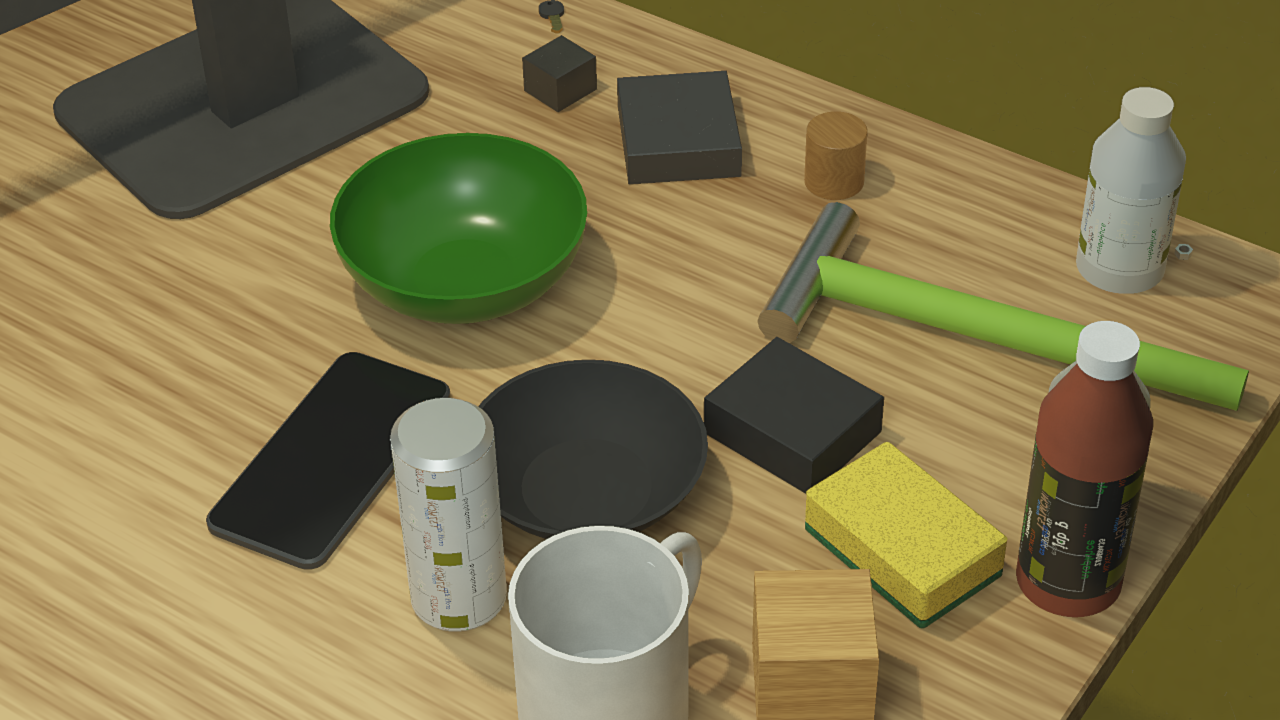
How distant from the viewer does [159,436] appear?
4.565ft

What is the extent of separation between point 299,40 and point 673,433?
0.479m

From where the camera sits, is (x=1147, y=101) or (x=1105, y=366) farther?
(x=1147, y=101)

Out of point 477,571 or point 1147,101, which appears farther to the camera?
point 1147,101

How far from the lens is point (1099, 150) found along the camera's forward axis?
4.672 feet

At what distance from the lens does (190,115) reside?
159.8 centimetres

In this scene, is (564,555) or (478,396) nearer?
(564,555)

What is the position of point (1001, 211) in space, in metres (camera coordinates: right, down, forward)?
(0.235, -0.097, 1.529)

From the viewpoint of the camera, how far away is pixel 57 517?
4.415 feet

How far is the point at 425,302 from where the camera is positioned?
1.401 m

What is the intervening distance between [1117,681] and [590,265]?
3.655 ft

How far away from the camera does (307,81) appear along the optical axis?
162.4 centimetres

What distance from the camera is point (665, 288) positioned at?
1.480m

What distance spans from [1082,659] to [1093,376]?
174 millimetres

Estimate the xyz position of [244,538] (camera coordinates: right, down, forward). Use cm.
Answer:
(-22.2, 10.0, 132.1)

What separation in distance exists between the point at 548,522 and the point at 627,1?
2.034 m

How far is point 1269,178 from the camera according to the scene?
297.9cm
